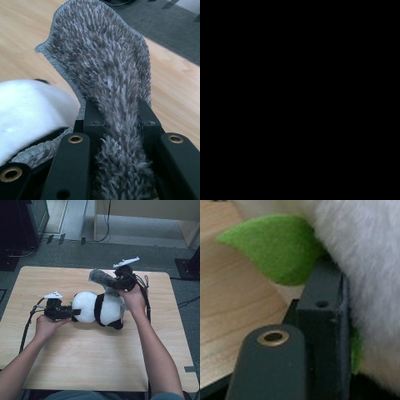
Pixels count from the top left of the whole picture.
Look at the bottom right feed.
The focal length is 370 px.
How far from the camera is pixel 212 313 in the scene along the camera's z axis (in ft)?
0.51

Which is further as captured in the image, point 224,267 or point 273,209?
point 224,267

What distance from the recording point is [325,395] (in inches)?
3.26

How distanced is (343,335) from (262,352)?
2.0 cm

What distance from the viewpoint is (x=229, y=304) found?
0.16 metres

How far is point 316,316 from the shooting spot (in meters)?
0.07

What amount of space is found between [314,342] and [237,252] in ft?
0.34

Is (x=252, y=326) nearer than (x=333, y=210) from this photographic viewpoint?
No

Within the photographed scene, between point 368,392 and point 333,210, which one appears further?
point 368,392

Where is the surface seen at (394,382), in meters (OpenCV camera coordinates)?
(0.030, 0.026, 0.114)

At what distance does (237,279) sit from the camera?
0.542 ft

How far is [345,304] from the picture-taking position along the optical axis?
0.08m

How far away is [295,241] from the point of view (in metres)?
0.10

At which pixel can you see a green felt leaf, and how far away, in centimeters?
[274,246], 10.1 centimeters

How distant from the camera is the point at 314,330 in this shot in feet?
0.25

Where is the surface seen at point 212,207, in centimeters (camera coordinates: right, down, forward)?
(-4.1, -4.4, 18.4)

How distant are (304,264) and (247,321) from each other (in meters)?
0.06
